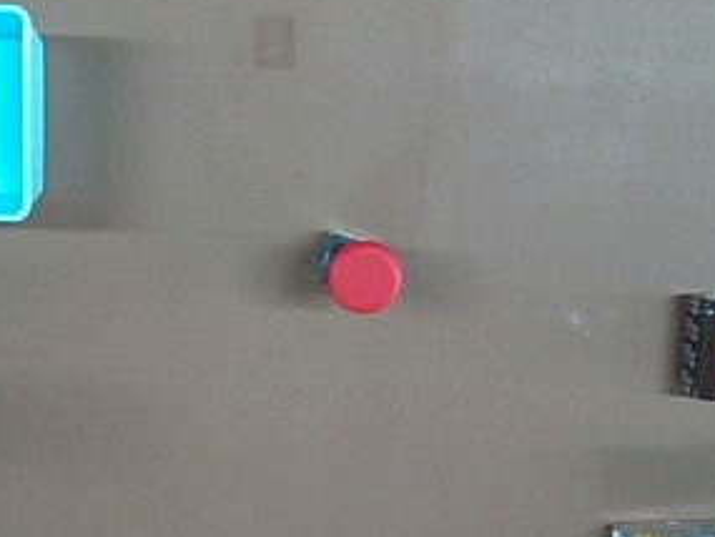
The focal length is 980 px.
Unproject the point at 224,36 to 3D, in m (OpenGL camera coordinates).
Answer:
(-0.077, 0.133, -0.552)

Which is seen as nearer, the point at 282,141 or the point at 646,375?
the point at 282,141

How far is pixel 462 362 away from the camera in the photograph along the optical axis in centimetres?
59.6

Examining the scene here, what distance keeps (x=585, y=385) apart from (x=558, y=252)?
8.5 cm

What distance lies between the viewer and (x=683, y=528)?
24.34 inches

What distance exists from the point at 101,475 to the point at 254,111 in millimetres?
236

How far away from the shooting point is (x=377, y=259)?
1.673 feet

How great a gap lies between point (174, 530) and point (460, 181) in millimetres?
273

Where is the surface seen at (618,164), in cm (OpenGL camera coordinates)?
(15.4, 6.2, -59.1)

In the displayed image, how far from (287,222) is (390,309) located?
81 millimetres

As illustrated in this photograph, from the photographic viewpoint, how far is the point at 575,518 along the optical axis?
0.619m

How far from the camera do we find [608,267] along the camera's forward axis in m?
0.599

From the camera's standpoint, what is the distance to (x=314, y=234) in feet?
1.884

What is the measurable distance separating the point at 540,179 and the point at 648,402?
0.155 m

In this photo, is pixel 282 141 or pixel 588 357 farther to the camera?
pixel 588 357

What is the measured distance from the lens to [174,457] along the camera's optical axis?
581 mm

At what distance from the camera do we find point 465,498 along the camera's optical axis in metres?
0.608

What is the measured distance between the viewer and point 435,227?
583 mm

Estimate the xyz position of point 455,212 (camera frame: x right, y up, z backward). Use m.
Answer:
(0.057, 0.033, -0.583)

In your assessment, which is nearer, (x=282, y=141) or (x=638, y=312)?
(x=282, y=141)
